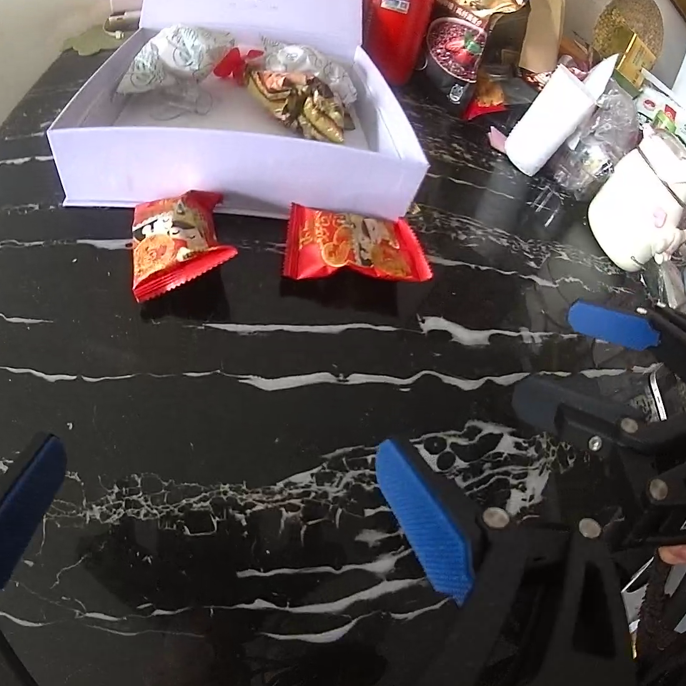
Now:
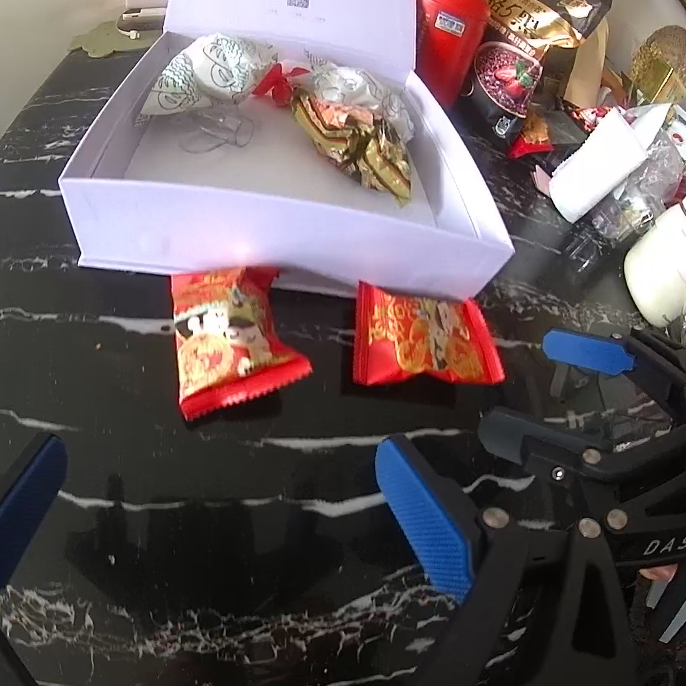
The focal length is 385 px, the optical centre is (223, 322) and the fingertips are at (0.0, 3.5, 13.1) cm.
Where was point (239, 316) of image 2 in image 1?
[181, 220]
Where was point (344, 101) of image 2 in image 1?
[287, 70]
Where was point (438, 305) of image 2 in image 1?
[365, 219]
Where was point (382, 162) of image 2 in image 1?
[317, 114]
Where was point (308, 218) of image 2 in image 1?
[243, 146]
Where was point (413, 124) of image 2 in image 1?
[355, 88]
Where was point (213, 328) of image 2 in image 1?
[161, 230]
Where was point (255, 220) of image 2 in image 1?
[200, 152]
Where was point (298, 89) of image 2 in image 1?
[249, 65]
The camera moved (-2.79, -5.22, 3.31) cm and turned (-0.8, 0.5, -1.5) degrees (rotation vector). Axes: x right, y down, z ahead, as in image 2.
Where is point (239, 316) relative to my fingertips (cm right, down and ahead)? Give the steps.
Match in image 1: (181, 220)
Lens distortion: small
Without the rotation = (181, 220) rotated by (0.8, -0.5, 1.5) degrees = (180, 213)
Parallax in y = 213 - 316 = -103 px
Pixels from centre = 213 - 322 = -109 px
Depth = (focal length * move down - pixels from centre * move ahead) / parallax = (385 * (-5.22) - (-109) * 3.31) / (-103) = (-2009.7 - (-360.79)) / (-103) = -1648.91 / (-103) = 16.0 cm
Right of the camera = (x - centre x) * depth / focal length = (239 - 223) * 16.0 / 385 = 0.7 cm
Down from the camera = (y - centre y) * depth / focal length = (316 - 322) * 16.0 / 385 = -0.2 cm
From the fingertips = (right, down, depth) - fingertips = (0.7, -0.2, 16.0) - (0.0, 3.5, 13.1) = (0.7, -3.7, 2.9) cm
Between the fingers? no
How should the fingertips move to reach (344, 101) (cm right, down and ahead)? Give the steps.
Match in image 1: (287, 70)
Lens distortion: too large to triangulate
Depth ≈ 21.9 cm
Right of the camera ≈ 8.2 cm
Down from the camera ≈ -14.9 cm
From the fingertips = (right, down, depth) - fingertips = (8.2, -14.9, 21.9) - (0.0, 3.5, 13.1) = (8.2, -18.4, 8.8) cm
Between the fingers? no
